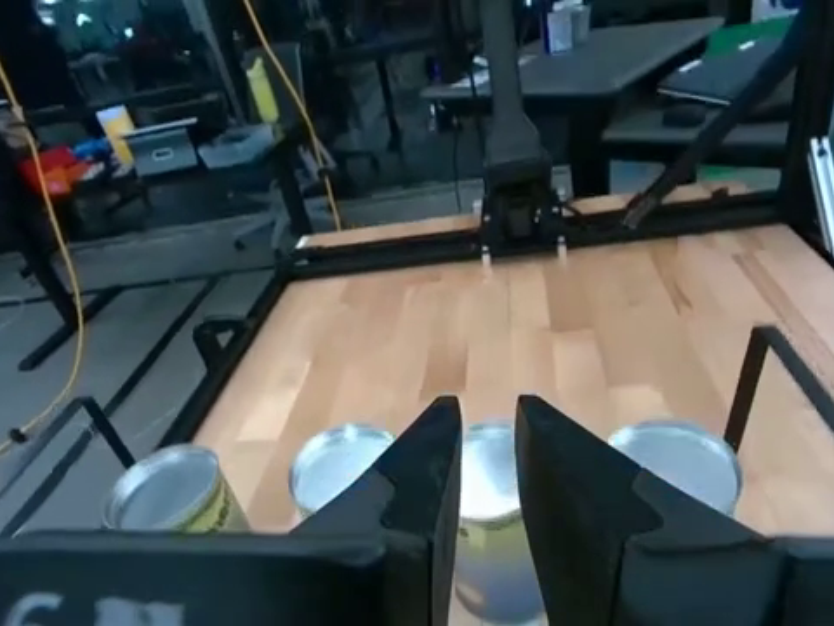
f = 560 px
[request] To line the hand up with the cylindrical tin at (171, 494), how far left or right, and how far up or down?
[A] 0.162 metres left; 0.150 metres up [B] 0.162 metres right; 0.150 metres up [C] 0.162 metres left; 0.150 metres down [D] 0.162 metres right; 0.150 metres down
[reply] [C]
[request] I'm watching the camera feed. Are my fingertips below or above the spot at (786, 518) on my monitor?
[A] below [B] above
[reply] [B]
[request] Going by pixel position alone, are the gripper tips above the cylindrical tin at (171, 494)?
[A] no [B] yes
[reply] [B]
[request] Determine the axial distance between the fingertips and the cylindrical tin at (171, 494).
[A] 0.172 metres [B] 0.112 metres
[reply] [A]
